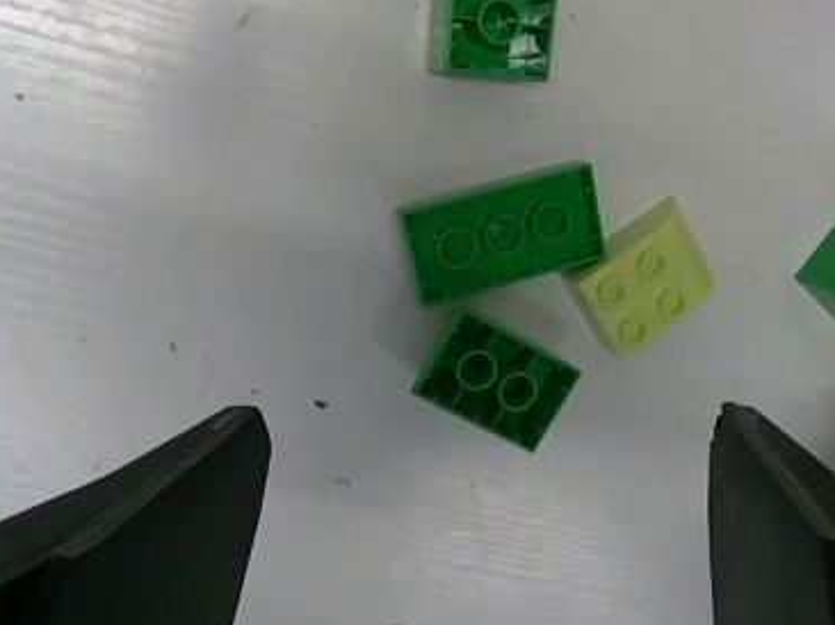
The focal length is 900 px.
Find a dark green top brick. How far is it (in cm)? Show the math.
Position in the image: (480, 238)
Edge pixels: (412, 258), (597, 208)
Span in the image = sqrt((597 - 412)**2 + (258 - 208)**2) = 192 px
True span ~ 6.2 cm
Depth = focal length * true span / span in the image = 900 * 6.2 / 192 = 29.1 cm
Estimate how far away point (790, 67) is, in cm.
30.9
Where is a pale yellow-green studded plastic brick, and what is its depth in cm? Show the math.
Position in the image: (653, 277)
Edge pixels: (587, 317), (695, 243)
Span in the image = sqrt((695 - 587)**2 + (317 - 243)**2) = 131 px
True span ~ 4.5 cm
Depth = focal length * true span / span in the image = 900 * 4.5 / 131 = 30.9 cm
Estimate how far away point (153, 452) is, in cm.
12.1
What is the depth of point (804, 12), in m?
0.304
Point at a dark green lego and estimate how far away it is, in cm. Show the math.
Position in the image: (484, 375)
Edge pixels: (473, 422), (520, 339)
Span in the image = sqrt((520 - 473)**2 + (422 - 339)**2) = 95 px
True span ~ 3.1 cm
Depth = focal length * true span / span in the image = 900 * 3.1 / 95 = 29.4 cm
